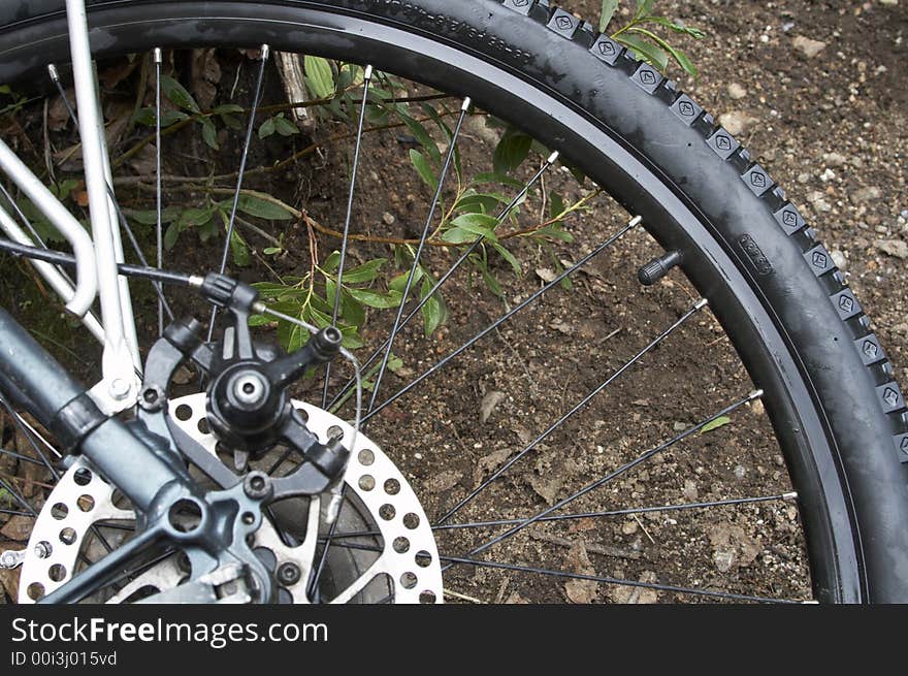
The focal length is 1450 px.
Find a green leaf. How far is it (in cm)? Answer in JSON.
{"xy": [671, 51], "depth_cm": 70.9}
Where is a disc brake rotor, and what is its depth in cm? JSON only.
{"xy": [347, 560], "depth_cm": 61.6}
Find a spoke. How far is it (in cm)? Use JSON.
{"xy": [618, 580], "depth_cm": 65.2}
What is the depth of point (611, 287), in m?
0.883
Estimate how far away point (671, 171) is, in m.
0.615
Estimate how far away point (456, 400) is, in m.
0.845
